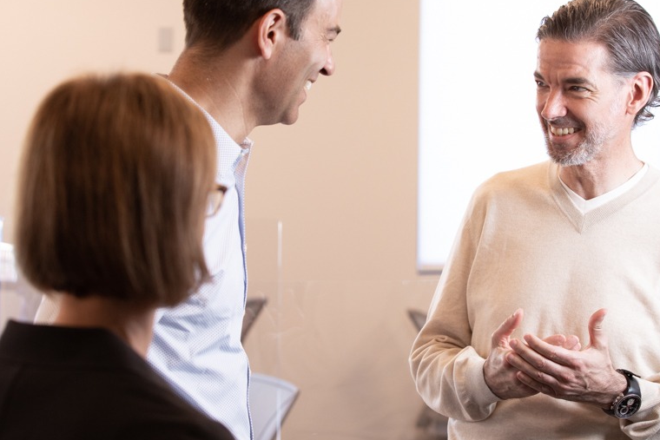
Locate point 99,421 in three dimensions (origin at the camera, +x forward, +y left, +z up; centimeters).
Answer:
(73, 18, -16)

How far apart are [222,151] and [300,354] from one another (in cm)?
197

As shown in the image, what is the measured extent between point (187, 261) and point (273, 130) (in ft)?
12.7

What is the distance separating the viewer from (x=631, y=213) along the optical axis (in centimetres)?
175

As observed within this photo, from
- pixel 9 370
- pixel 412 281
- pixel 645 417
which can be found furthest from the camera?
pixel 412 281

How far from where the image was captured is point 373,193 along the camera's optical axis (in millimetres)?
4798

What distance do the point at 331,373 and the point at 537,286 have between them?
164 centimetres

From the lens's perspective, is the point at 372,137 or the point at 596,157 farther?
the point at 372,137

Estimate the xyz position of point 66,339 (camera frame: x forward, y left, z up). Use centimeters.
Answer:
(77, 22, -10)

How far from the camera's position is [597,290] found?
1.69m

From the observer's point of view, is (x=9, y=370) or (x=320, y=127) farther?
(x=320, y=127)

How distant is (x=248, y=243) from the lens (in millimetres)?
3253

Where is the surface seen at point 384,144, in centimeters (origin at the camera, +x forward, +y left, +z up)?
(481, -29, 41)

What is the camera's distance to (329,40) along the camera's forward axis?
4.73ft

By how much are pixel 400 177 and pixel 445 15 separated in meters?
0.94

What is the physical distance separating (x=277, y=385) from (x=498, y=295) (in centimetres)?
154

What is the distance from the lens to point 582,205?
5.85 feet

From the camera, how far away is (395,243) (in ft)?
15.9

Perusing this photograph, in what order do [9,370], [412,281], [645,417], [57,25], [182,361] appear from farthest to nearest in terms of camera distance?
[57,25]
[412,281]
[645,417]
[182,361]
[9,370]

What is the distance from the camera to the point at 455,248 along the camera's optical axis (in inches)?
74.2

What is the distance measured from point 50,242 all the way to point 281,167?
3.87 metres

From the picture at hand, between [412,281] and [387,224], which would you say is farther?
[387,224]

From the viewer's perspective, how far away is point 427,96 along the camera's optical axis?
492 centimetres
